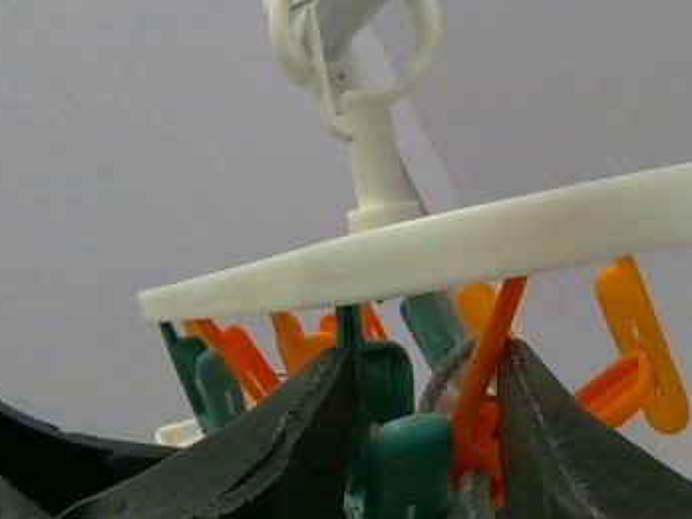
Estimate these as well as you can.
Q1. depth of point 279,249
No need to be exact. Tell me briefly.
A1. Maybe 64 centimetres.

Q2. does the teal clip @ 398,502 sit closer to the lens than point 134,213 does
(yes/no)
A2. yes

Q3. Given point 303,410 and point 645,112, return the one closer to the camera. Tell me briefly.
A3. Closer: point 303,410

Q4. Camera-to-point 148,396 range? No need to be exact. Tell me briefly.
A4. The camera is 60 centimetres from point 148,396.

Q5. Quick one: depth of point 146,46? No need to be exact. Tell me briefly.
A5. About 64 centimetres.

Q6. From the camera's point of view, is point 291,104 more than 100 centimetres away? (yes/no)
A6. no

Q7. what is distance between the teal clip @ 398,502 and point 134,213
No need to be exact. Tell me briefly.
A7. Approximately 50 centimetres.

